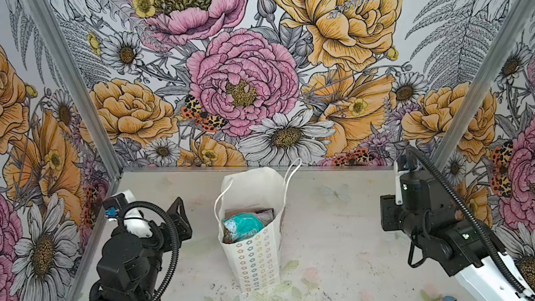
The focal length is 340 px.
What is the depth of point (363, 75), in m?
1.000
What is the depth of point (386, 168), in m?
1.289
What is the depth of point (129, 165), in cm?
126.8
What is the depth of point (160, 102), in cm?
106.6
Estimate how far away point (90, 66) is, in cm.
96.8
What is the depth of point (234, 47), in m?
0.934
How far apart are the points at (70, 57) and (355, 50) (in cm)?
79.9
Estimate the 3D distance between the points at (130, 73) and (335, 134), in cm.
68.1
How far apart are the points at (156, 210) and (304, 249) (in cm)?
60.5
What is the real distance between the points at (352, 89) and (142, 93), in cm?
65.0
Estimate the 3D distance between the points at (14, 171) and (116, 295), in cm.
47.9
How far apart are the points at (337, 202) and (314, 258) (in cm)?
24.3
